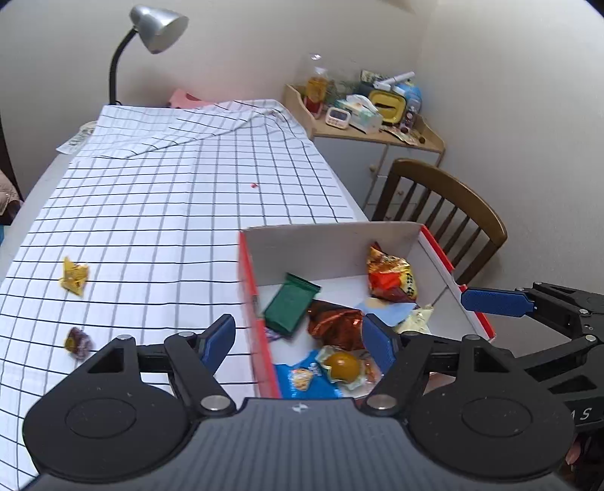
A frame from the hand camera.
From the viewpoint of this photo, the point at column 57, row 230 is 391 mm away.
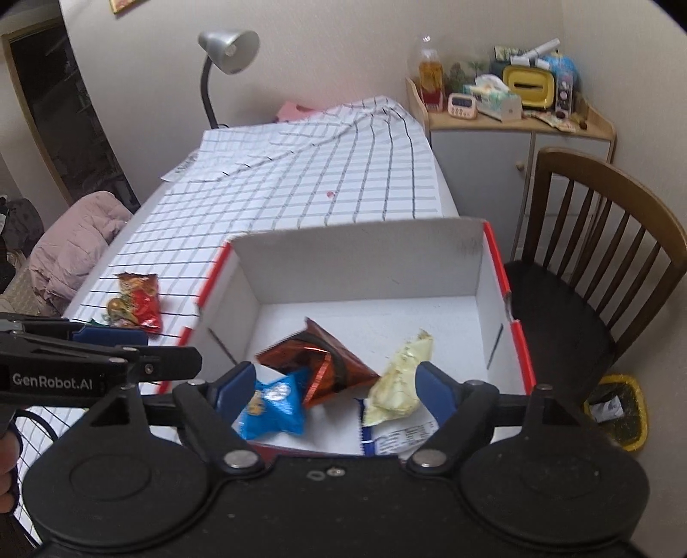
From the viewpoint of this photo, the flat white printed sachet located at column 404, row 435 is 248 mm away.
